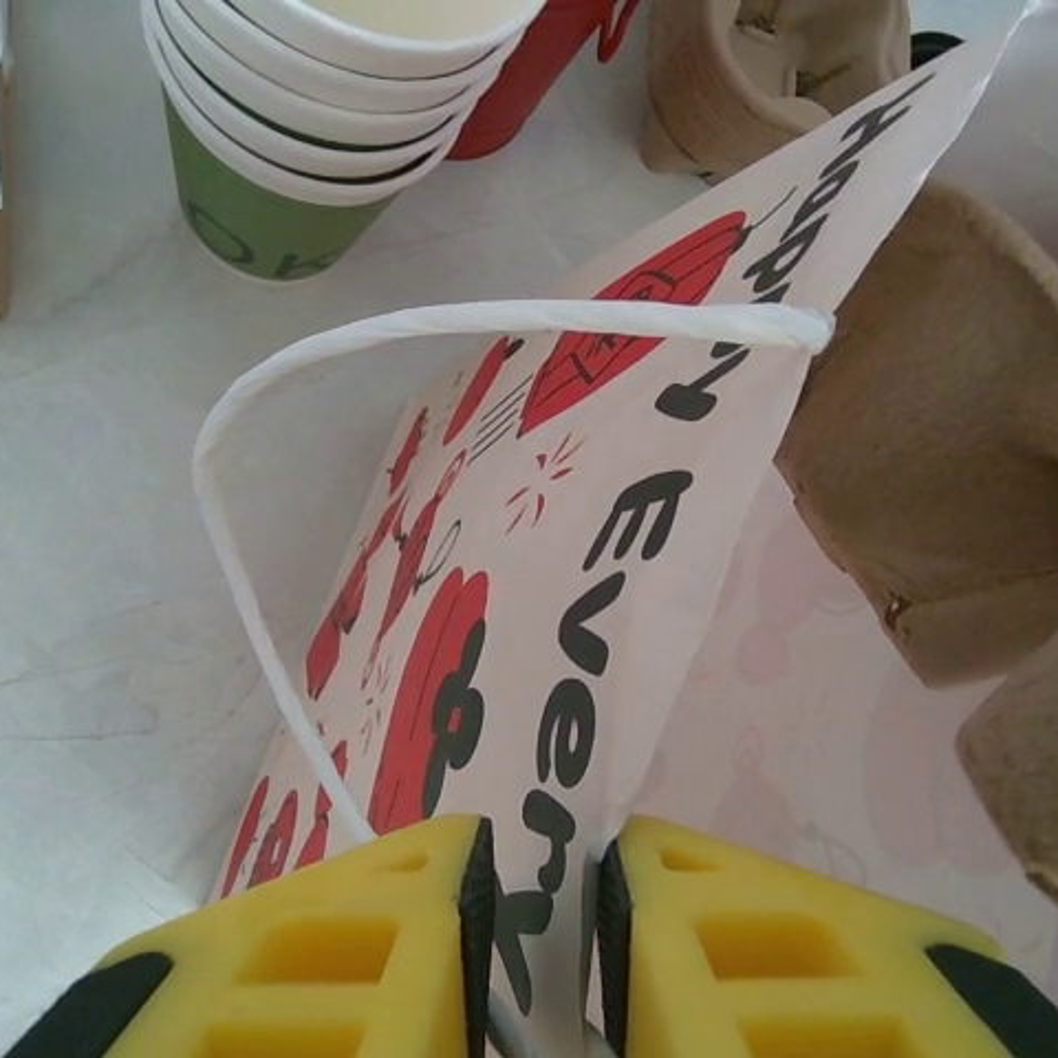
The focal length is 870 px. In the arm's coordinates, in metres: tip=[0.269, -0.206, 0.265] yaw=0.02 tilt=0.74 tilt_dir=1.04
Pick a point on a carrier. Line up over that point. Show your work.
Carrier: pixel (990, 486)
Going straight down, the gripper lands at: (539, 857)
Error right in the image ≈ 0.070 m
Error up in the image ≈ 0.047 m
Image right, in the arm's axes = (cos(yaw), sin(yaw)) = (cos(0.02), sin(0.02)) = (1.000, 0.020)
Image up, in the arm's axes = (-sin(yaw), cos(yaw)) = (-0.020, 1.000)
Move = error right × image right + error up × image up = 0.070 × (1.000, 0.020) + 0.047 × (-0.020, 1.000) = (0.069, 0.048) m
New position = tip + move = (0.269, -0.206) + (0.069, 0.048) = (0.338, -0.158) m
Length of the move = √(0.069² + 0.048²) = 0.084 m
Lined up before the move (within 0.02 m)? 0.084 ≥ 0.02, so no
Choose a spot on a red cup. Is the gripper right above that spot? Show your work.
Red cup: pixel (545, 67)
Going straight down, the gripper lands at: (539, 857)
Error right in the image ≈ 0.088 m
Error up in the image ≈ 0.246 m
Image right, in the arm's axes = (cos(yaw), sin(yaw)) = (cos(0.02), sin(0.02)) = (1.000, 0.020)
Image up, in the arm's axes = (-sin(yaw), cos(yaw)) = (-0.020, 1.000)
Move = error right × image right + error up × image up = 0.088 × (1.000, 0.020) + 0.246 × (-0.020, 1.000) = (0.083, 0.248) m
New position = tip + move = (0.269, -0.206) + (0.083, 0.248) = (0.352, 0.042) m
Length of the move = √(0.083² + 0.248²) = 0.262 m
Lined up (within 0.02 m)? 0.262 ≥ 0.02, so no
